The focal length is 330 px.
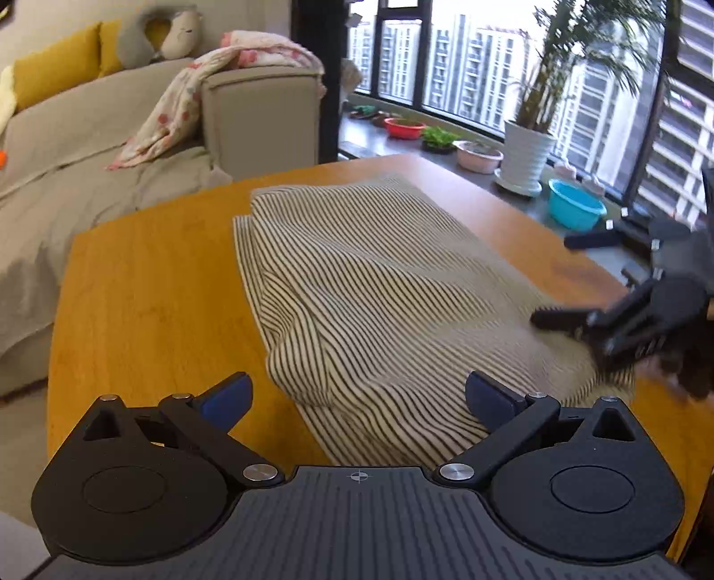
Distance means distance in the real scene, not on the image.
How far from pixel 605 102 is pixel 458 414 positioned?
6.791 feet

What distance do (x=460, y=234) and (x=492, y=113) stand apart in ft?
7.687

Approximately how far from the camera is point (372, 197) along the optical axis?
10.77 inches

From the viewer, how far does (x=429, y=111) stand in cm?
243.0

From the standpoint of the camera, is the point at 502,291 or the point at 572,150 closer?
the point at 502,291

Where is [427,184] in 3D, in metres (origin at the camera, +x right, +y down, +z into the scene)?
(0.091, -0.143, 0.413)

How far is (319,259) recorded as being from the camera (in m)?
0.204

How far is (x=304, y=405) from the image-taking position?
0.152 metres

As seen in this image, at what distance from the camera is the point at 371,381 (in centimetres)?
14.7

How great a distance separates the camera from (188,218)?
318 mm

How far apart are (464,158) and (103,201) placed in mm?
1928

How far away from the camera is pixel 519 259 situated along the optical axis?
0.299 m

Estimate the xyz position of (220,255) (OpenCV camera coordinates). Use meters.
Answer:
(-0.118, -0.034, 0.271)

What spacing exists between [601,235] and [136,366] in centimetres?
36.0

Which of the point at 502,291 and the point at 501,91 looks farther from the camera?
the point at 501,91

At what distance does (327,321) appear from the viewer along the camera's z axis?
0.559ft

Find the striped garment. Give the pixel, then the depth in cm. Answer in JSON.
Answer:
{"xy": [383, 285], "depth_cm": 19.8}

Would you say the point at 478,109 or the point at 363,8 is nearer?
the point at 478,109
